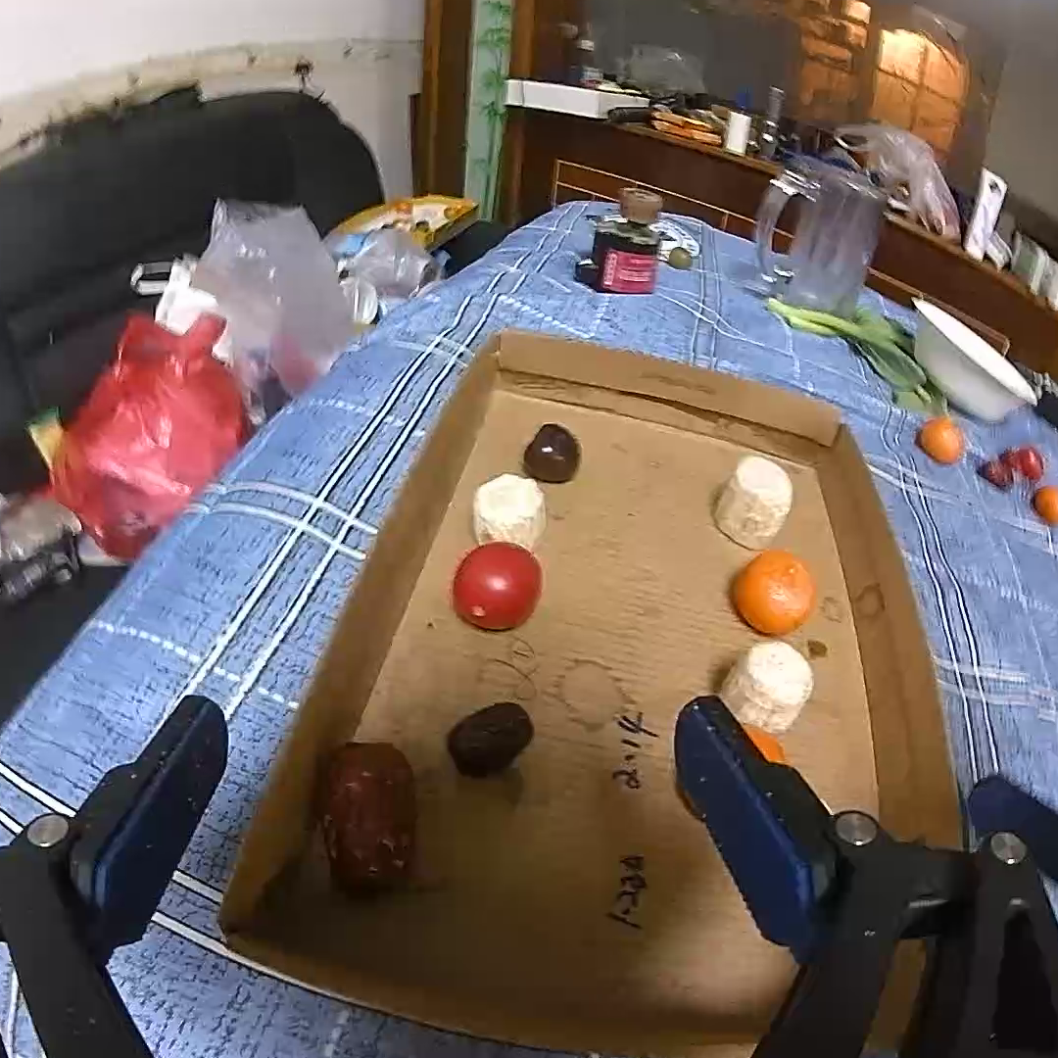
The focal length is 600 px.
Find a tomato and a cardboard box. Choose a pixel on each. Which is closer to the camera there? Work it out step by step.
Tomato: at (496, 587), depth ~ 20.0 cm
Cardboard box: at (502, 941), depth ~ 13.9 cm
Comparison: 13.9 < 20.0
Closer to the camera: cardboard box
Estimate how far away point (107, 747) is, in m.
0.16
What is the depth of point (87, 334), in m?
0.77
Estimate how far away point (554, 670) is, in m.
0.20
